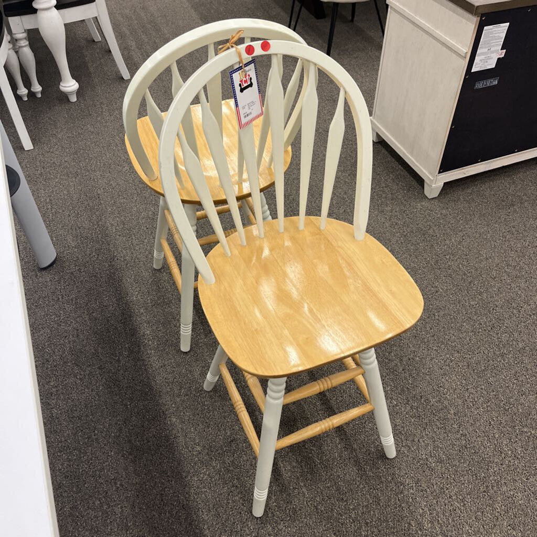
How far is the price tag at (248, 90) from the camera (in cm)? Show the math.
Edges: (242, 65), (251, 124)
Real size ≈ 11.4 cm
Size in the image = √((251 − 242)² + (124 − 65)²) = 60 px
Focal length ≈ 510 px
Distance = focal length × real size / size in the image = 510 × 11.4 / 60 = 96.9 cm
